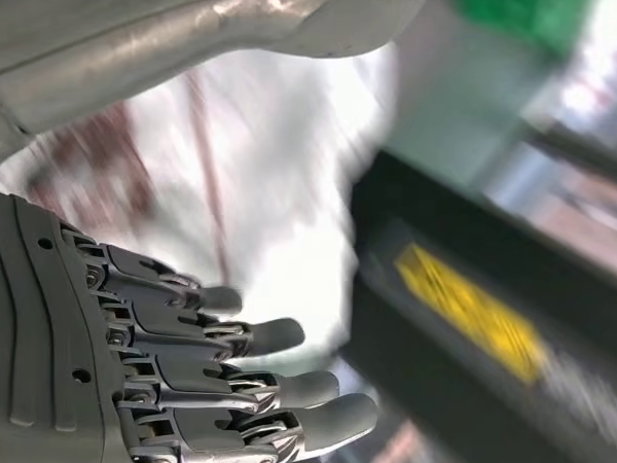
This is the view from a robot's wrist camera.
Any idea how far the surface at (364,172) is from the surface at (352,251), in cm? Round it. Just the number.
7
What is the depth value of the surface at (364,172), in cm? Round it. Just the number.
36
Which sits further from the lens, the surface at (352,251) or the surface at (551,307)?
surface at (352,251)
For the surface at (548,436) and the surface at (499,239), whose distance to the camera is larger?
surface at (499,239)
